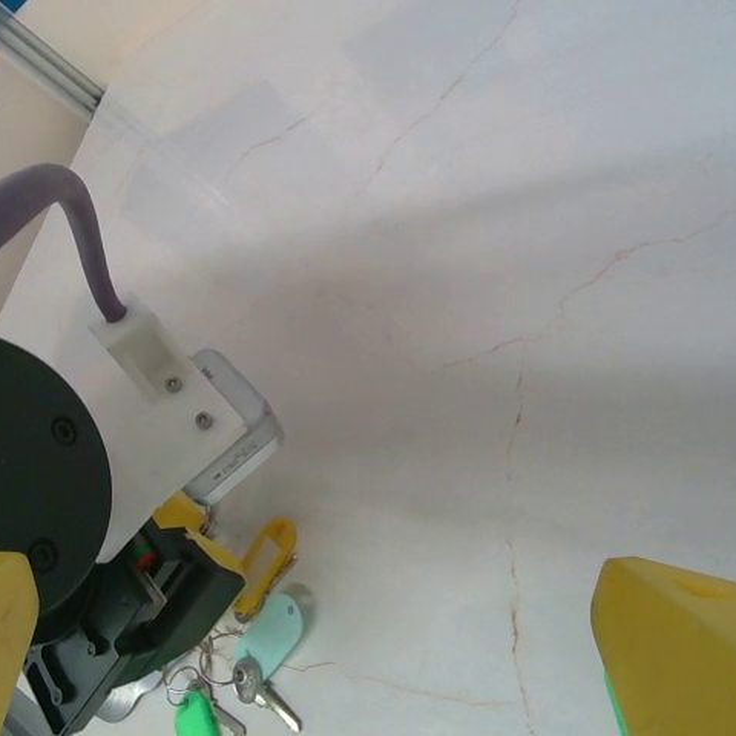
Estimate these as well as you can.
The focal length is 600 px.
lateral correction for the silver key at <252, 689>: left
forward distance from fingertips along the tool axis to the green tag at <190, 713>: 10.3 cm
lateral and vertical fingertip move to the green tag at <190, 713>: 5.4 cm to the left, then 19.0 cm down
gripper advance to level with the silver key at <252, 689>: 10.0 cm
